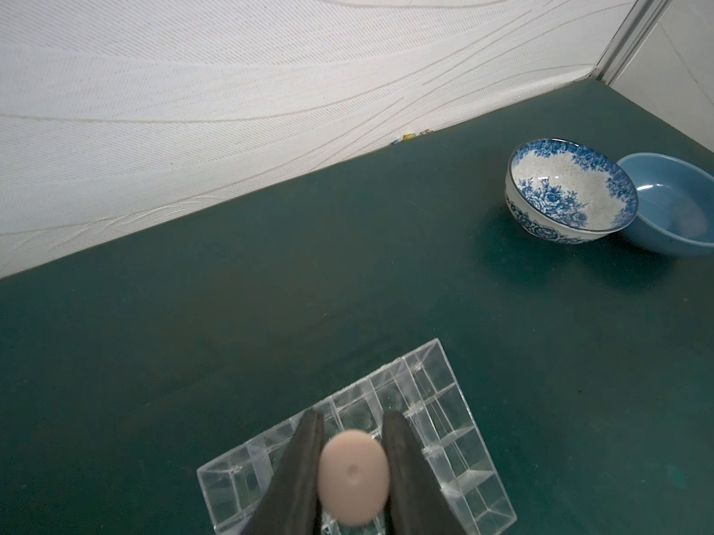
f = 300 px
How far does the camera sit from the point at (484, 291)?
Approximately 28.0 centimetres
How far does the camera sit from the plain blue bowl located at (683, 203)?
Approximately 31.3 centimetres
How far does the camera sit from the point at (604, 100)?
Approximately 44.0 centimetres
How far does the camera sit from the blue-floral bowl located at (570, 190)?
Approximately 30.3 centimetres
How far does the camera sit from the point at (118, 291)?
Approximately 26.9 centimetres
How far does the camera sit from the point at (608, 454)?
Approximately 22.2 centimetres
